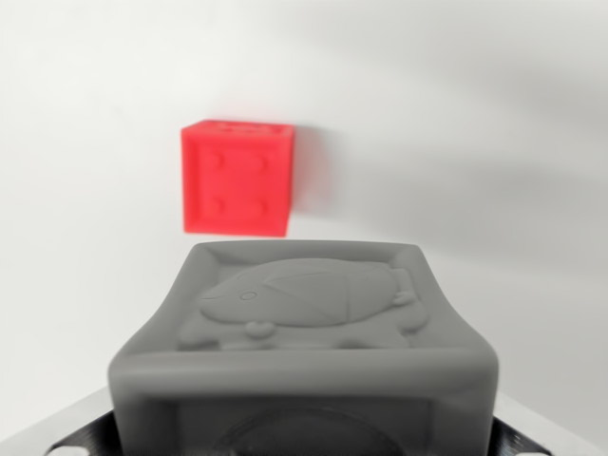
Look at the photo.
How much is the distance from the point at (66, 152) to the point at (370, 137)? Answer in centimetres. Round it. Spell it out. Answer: Nineteen centimetres.
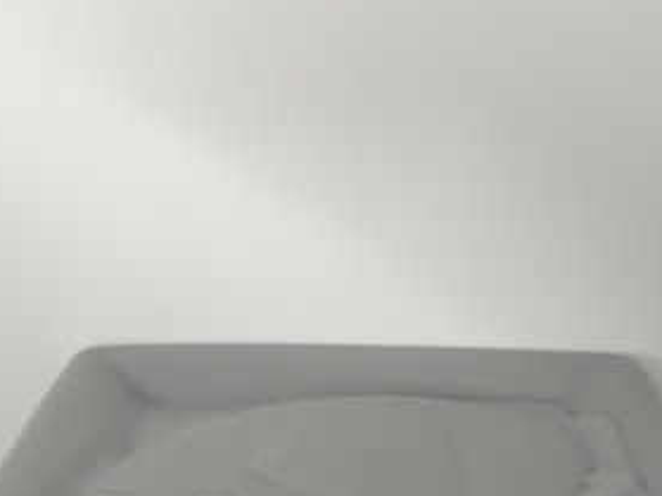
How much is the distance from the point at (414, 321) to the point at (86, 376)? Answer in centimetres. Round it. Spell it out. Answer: Three centimetres.
